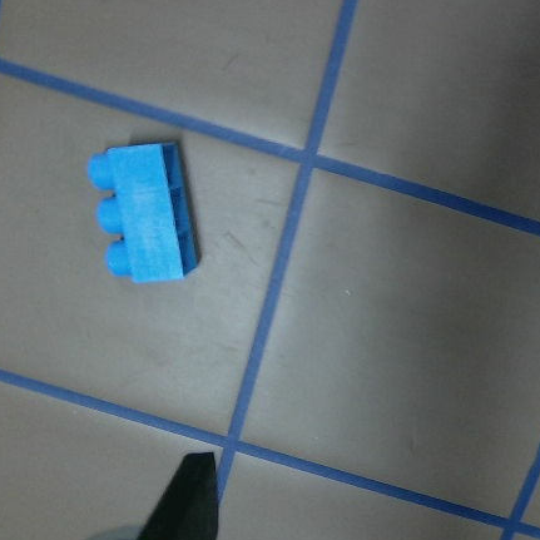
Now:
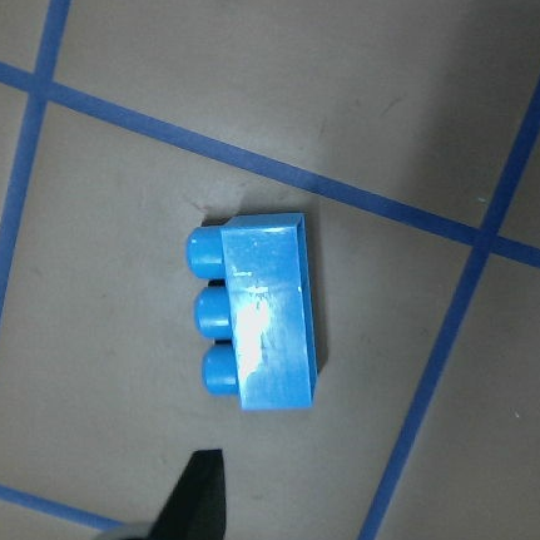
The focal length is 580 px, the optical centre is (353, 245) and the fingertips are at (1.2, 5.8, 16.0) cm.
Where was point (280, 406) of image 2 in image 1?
[160, 279]
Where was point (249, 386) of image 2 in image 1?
[137, 265]
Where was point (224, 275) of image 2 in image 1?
[114, 185]
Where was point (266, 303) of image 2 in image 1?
[144, 204]
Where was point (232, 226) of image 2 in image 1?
[117, 148]
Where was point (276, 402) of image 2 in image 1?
[157, 276]
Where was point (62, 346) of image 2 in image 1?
[9, 250]
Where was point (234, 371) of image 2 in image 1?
[127, 255]
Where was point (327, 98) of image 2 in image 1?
[185, 58]
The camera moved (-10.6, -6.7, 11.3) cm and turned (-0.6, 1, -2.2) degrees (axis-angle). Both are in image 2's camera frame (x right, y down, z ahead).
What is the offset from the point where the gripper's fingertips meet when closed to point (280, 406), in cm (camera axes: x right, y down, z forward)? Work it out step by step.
Match in image 1: (160, 279)
Lens distortion: small
Without the rotation = (160, 279) rotated by (0.6, -1, 2.2) degrees = (148, 265)
Parallax in y = 265 - 406 = -141 px
Pixels from centre = 265 - 245 = 20 px
Depth = (focal length × move down - pixels from centre × move ahead) / parallax = (580 × (-6.7) - 20 × 11.3) / (-141) = (-3886 - 226) / (-141) = -4112 / (-141) = 29.2 cm
Right of the camera = (x - centre x) × depth / focal length = (280 - 353) × 29.2 / 580 = -3.7 cm
Down from the camera = (y - centre y) × depth / focal length = (406 - 245) × 29.2 / 580 = 8.1 cm
Offset = (right, down, depth) - fingertips = (-3.7, 8.1, 29.2) - (1.2, 5.8, 16.0) = (-4.9, 2.3, 13.2) cm
Would the fingertips close on that exact spot? no
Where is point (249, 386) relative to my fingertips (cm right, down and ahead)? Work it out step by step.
Match in image 1: (137, 265)
Lens distortion: small
Without the rotation = (137, 265) rotated by (0.6, -1, 2.2) degrees = (125, 250)
Parallax in y = 250 - 386 = -136 px
Pixels from centre = 250 - 245 = 5 px
Depth = (focal length × move down - pixels from centre × move ahead) / parallax = (580 × (-6.7) - 5 × 11.3) / (-136) = (-3886 - 56.5) / (-136) = -3942.5 / (-136) = 29.0 cm
Right of the camera = (x - centre x) × depth / focal length = (249 - 353) × 29.0 / 580 = -5.2 cm
Down from the camera = (y - centre y) × depth / focal length = (386 - 245) × 29.0 / 580 = 7.0 cm
Offset = (right, down, depth) - fingertips = (-5.2, 7.0, 29.0) - (1.2, 5.8, 16.0) = (-6.4, 1.2, 13.0) cm
Would the fingertips close on that exact spot? no
